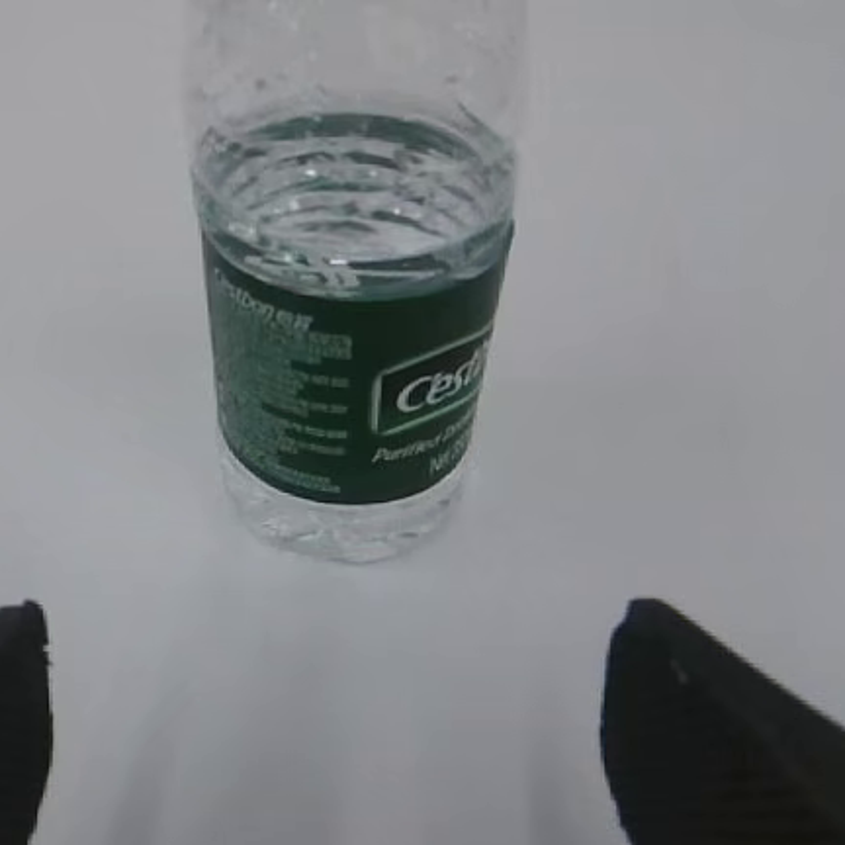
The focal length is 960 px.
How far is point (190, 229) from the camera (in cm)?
31.3
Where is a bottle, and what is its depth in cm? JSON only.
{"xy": [353, 122], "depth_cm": 15.9}
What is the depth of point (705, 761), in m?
0.09
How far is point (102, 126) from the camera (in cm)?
35.9
